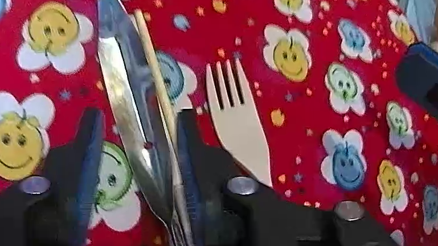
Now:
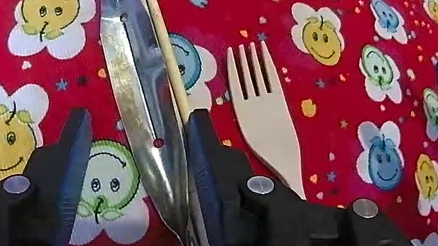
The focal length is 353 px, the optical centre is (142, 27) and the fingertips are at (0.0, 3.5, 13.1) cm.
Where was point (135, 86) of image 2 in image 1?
[128, 97]
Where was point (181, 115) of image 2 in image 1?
[166, 122]
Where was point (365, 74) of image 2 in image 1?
[330, 88]
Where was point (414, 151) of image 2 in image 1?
[376, 157]
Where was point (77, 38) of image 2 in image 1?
[78, 55]
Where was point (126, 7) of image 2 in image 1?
[120, 29]
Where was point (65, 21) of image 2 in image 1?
[67, 40]
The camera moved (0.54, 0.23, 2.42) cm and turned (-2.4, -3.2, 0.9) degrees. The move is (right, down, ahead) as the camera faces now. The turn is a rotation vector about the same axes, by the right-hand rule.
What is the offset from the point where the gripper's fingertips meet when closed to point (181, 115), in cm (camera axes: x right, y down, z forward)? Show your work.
In image 1: (166, 122)
Lens distortion: small
Corrected for the turn = (166, 122) rotated by (2.4, 3.2, -0.9) degrees = (187, 106)
Parallax in y = 106 - 115 = -9 px, too small to triangulate
Estimated depth ~ 13.0 cm
Right of the camera = (x - centre x) * depth / focal length = (181 - 142) * 13.0 / 353 = 1.4 cm
Down from the camera = (y - centre y) * depth / focal length = (115 - 27) * 13.0 / 353 = 3.2 cm
From the fingertips = (right, down, depth) - fingertips = (1.4, 3.2, 13.0) - (0.0, 3.5, 13.1) = (1.4, -0.3, -0.1) cm
Between the fingers? yes
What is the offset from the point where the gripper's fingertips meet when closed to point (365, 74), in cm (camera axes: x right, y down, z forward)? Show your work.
In image 1: (330, 88)
Lens distortion: too large to triangulate
Estimated depth ~ 16.4 cm
Right of the camera ~ 12.2 cm
Down from the camera ~ 2.6 cm
From the fingertips = (right, down, depth) - fingertips = (12.2, 2.6, 16.4) - (0.0, 3.5, 13.1) = (12.2, -0.9, 3.3) cm
Between the fingers? no
